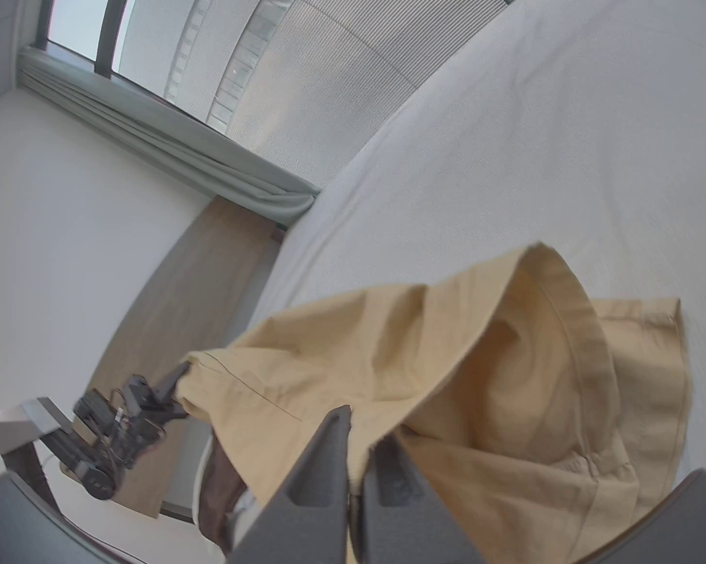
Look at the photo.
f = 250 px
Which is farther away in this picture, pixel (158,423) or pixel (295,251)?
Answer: Looks like pixel (295,251).
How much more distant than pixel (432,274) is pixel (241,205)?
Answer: That's about 38.3 in.
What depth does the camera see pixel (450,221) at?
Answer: Looks like 11.1 in.
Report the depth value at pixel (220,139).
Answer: It's 40.3 in away.
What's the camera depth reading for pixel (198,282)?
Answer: Depth: 40.2 in.
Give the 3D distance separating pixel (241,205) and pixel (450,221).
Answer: 48.7 in or so.
